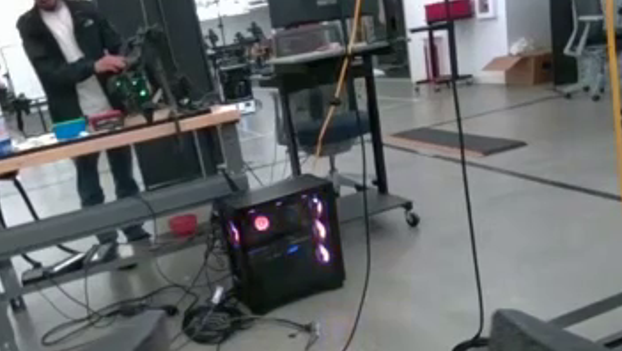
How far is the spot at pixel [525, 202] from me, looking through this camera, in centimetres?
About 266.9 centimetres.

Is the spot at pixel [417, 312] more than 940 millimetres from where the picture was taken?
Yes.

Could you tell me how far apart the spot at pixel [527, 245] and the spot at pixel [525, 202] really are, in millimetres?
About 448 millimetres.

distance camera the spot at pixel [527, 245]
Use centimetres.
About 226.7 centimetres.

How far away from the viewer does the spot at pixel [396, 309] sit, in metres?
About 1.958 metres.

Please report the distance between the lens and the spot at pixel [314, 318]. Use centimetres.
About 198.6 centimetres.

